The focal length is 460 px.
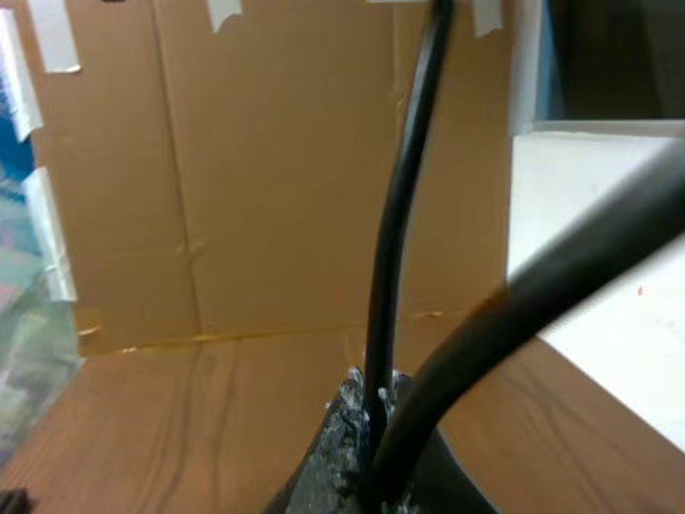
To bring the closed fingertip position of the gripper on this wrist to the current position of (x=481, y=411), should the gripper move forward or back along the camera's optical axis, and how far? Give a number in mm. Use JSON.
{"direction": "forward", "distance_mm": 528}

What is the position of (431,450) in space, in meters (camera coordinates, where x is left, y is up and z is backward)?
(-0.012, -0.027, -0.064)

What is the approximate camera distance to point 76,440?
0.626 metres

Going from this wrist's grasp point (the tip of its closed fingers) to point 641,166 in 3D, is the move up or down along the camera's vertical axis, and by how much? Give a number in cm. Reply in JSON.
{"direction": "up", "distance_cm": 14.9}

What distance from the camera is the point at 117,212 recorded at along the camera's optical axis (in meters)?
0.815

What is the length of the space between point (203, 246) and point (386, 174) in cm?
35.4

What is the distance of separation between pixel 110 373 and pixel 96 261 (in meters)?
0.195

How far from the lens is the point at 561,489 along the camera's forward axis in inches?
19.12

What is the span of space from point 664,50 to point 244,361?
771 mm

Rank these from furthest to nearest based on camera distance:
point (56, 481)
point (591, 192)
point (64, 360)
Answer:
point (64, 360) > point (591, 192) > point (56, 481)

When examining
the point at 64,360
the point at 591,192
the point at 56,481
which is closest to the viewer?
the point at 56,481

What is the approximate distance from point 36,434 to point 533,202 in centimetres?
84.5

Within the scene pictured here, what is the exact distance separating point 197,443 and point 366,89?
61.0cm

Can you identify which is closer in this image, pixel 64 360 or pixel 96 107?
pixel 96 107

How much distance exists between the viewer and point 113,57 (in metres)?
0.748

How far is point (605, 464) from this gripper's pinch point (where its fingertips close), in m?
0.554

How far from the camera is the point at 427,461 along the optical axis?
0.062 meters

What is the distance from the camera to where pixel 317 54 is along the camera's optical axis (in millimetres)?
777

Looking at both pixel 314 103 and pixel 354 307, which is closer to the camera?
pixel 314 103

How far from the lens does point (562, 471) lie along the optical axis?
508mm

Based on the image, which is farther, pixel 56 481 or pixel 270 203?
pixel 270 203

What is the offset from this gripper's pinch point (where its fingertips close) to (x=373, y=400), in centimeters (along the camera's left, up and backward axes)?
(0.0, 0.8, 1.1)

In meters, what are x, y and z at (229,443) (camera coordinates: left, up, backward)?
(0.144, -0.237, -0.599)

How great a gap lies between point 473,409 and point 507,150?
1.619ft

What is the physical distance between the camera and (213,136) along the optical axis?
2.610 ft

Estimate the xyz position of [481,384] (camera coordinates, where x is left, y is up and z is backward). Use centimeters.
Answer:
(-21.0, -19.2, -68.7)

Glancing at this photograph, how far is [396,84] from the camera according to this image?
0.805 meters
